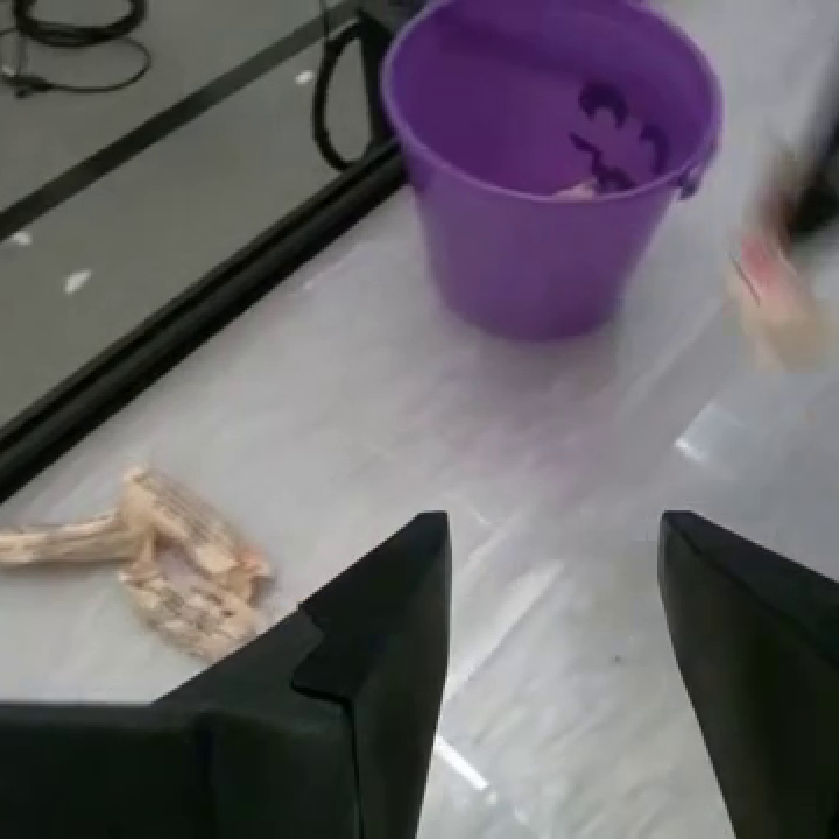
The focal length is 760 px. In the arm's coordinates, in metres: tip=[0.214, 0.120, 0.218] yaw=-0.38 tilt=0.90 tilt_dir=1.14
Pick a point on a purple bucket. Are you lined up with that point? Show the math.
Purple bucket: pixel (551, 94)
Spot straight below the gripper: (481, 771)
Offset right in the image ≈ 0.033 m
Offset up in the image ≈ 0.324 m
Image right, in the arm's axes = (cos(yaw), sin(yaw)) = (cos(-0.38), sin(-0.38)) = (0.929, -0.371)
Image up, in the arm's axes = (-sin(yaw), cos(yaw)) = (0.371, 0.929)
Move = offset right × image right + offset up × image up = 0.033 × (0.929, -0.371) + 0.324 × (0.371, 0.929) = (0.151, 0.289) m
New position = tip + move = (0.214, 0.120) + (0.151, 0.289) = (0.365, 0.409) m
Length of the move = √(0.151² + 0.289²) = 0.326 m
Lined up (within 0.02 m)? 0.326 ≥ 0.02, so no
